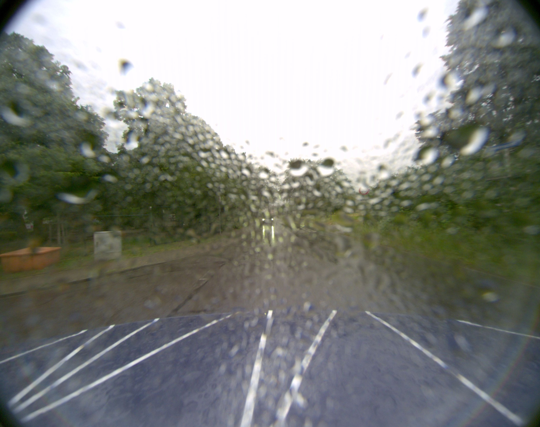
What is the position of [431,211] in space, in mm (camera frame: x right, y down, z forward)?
(6670, -165, 7887)

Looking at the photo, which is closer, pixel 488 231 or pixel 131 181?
pixel 488 231

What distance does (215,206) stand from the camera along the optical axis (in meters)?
12.1

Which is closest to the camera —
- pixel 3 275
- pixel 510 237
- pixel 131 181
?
pixel 510 237

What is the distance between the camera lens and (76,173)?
30.8 ft

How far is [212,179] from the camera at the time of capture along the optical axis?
1212 centimetres

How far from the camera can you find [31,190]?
8266mm

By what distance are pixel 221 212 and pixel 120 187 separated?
9.02m

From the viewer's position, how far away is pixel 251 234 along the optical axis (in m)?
15.1

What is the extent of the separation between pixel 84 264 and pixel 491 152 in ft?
46.2

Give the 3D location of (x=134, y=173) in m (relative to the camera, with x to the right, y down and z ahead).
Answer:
(-10.86, -3.35, 15.03)

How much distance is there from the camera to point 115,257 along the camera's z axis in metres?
7.60

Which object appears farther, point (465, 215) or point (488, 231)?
point (488, 231)

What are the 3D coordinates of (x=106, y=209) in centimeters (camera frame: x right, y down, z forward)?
(-1462, -57, 1689)

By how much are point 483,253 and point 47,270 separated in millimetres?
13998

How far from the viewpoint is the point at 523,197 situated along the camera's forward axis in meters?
4.48

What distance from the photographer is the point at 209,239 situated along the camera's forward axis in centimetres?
1180

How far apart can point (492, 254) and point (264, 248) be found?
724 cm

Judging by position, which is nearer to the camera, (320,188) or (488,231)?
(488,231)

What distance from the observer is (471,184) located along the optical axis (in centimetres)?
647

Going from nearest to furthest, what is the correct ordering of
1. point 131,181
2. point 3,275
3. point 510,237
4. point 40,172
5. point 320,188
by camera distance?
point 510,237
point 3,275
point 40,172
point 131,181
point 320,188

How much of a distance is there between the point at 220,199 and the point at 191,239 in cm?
348

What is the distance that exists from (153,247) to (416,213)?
42.7ft
